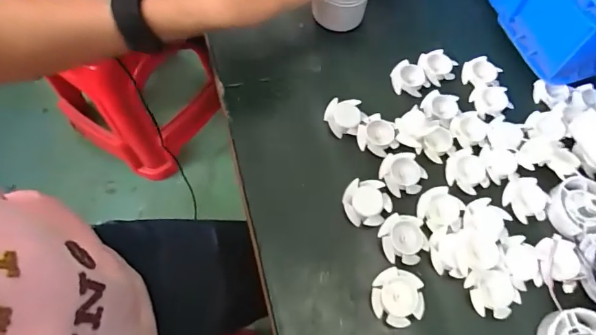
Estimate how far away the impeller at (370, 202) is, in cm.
35.4
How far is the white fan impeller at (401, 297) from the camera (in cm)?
31.8
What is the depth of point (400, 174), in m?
0.366
